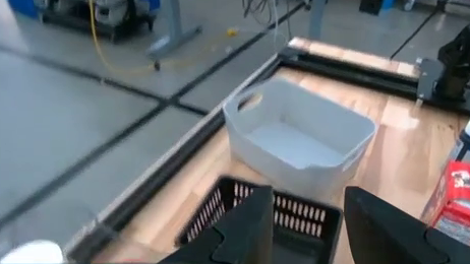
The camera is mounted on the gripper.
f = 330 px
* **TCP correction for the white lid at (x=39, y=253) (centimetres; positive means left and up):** [19, -10]
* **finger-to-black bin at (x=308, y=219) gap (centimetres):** 29
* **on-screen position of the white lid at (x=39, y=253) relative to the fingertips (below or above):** below
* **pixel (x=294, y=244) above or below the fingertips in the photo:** below
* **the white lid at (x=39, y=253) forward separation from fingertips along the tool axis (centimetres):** 11
